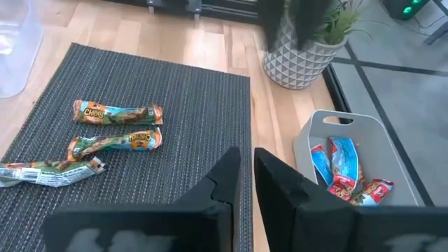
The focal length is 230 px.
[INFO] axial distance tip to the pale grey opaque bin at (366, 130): 281 mm
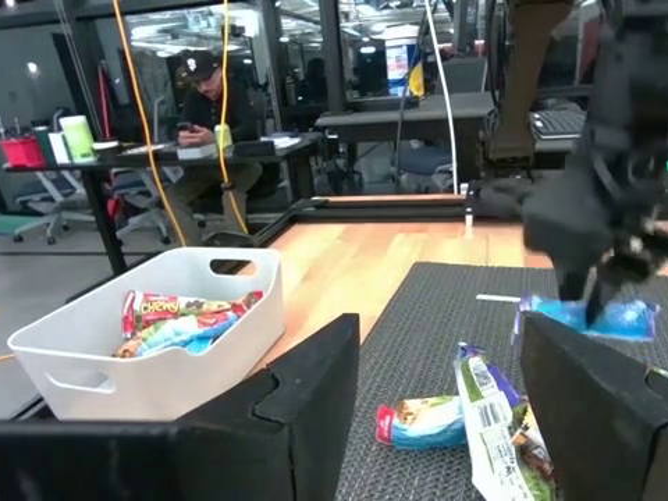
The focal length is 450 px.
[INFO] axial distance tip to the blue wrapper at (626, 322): 195 mm
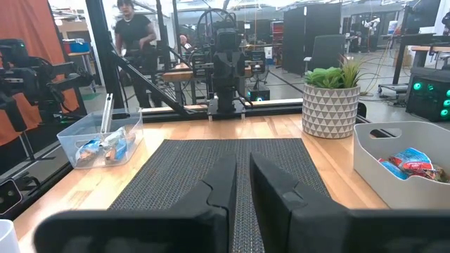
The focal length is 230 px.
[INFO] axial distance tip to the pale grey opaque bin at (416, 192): 135 mm
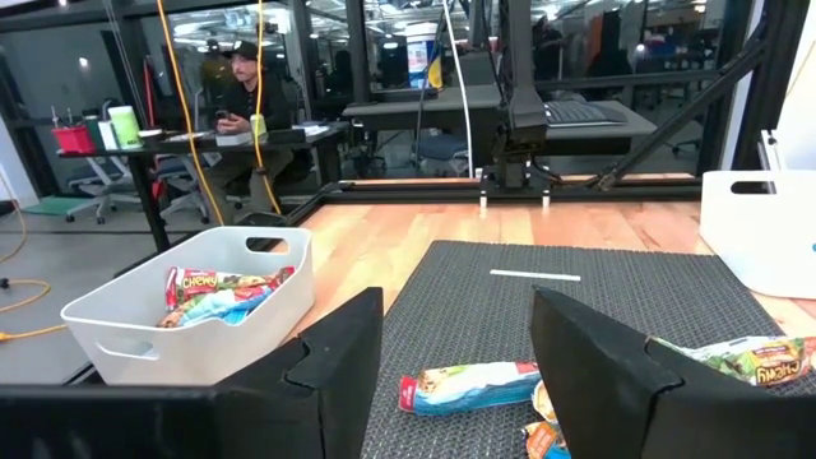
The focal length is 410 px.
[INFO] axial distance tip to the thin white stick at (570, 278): 338 mm
